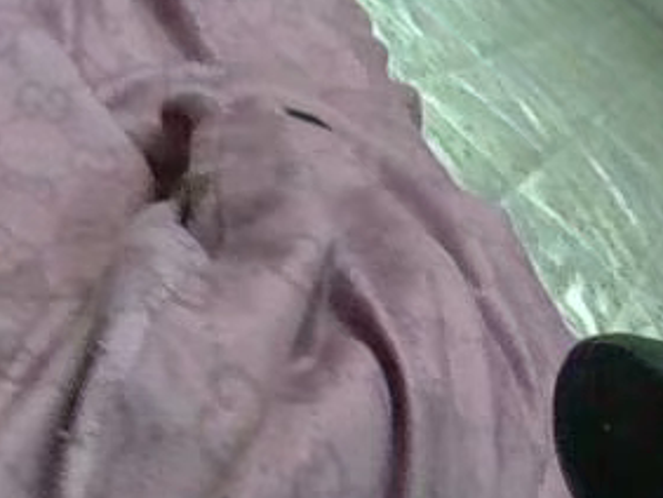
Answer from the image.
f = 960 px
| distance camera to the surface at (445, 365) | 23.4 cm. |
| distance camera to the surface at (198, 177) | 23.6 cm. |
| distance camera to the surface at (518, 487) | 24.6 cm. |
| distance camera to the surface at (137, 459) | 14.1 cm. |
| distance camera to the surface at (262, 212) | 22.1 cm. |
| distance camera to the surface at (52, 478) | 13.0 cm. |
